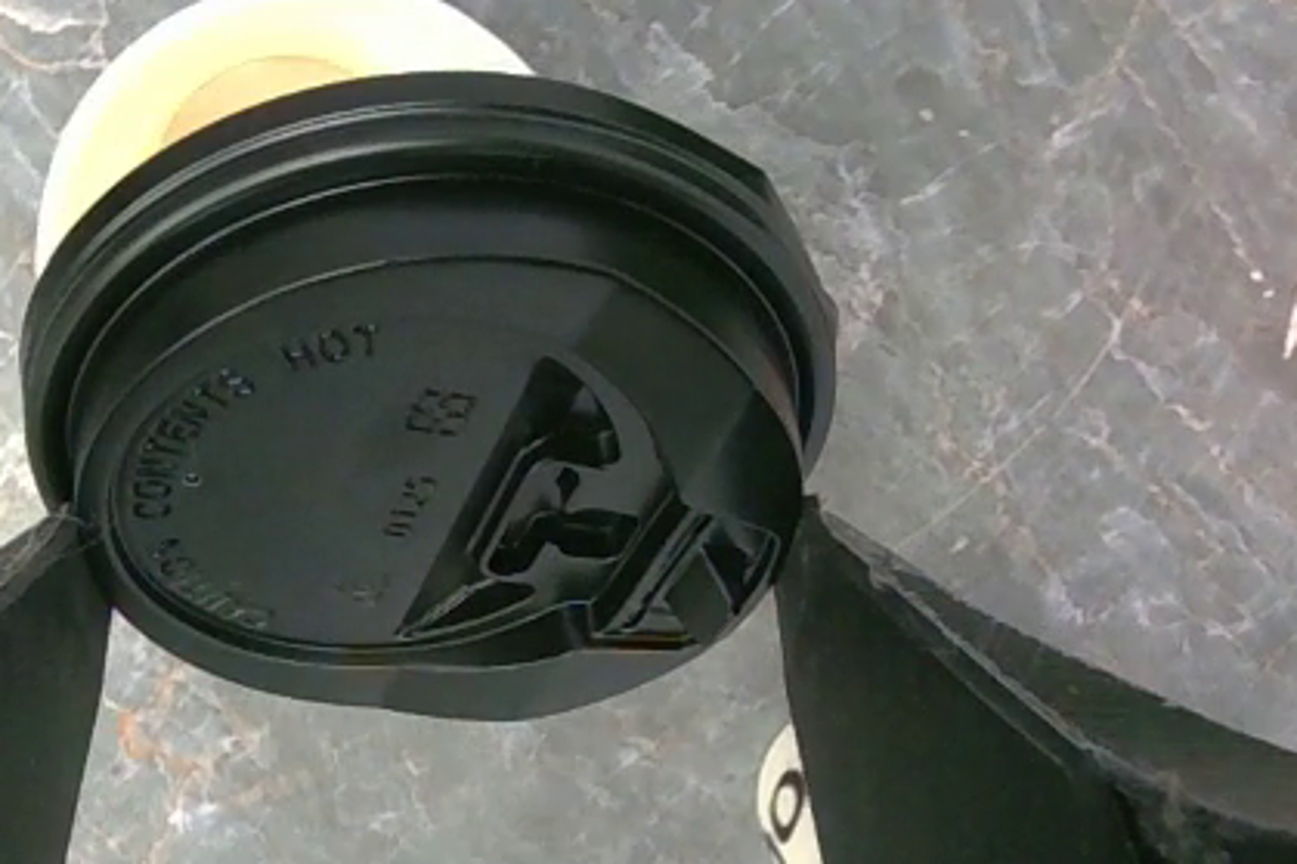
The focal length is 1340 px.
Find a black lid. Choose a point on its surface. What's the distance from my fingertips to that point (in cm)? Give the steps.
Where the fingertips would meet: pixel (443, 542), depth ≈ 15.0 cm
Black lid: pixel (431, 326), depth ≈ 12.6 cm
Ahead = object depth − fingertip depth = 12.6 − 15.0 = -2.4 cm
Right of the fingertips ≈ -0.1 cm
Down from the fingertips ≈ -2.3 cm
Distance = √(ahead² + right² + down²) = √((-2.4)² + (-0.1)² + (-2.3)²) = 3.3 cm
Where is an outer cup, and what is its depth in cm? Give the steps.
Location: (295, 32)
Opposite edges: (53, 164), (445, 3)
Apparent size = √((445 − 53)² + (164 − 3)²) = 424 px
Physical size ≈ 6.4 cm
Distance = focal length × physical size / apparent size = 1340 × 6.4 / 424 = 20.2 cm
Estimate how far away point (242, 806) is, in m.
0.357
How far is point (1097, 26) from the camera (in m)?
0.344
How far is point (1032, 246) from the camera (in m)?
0.357
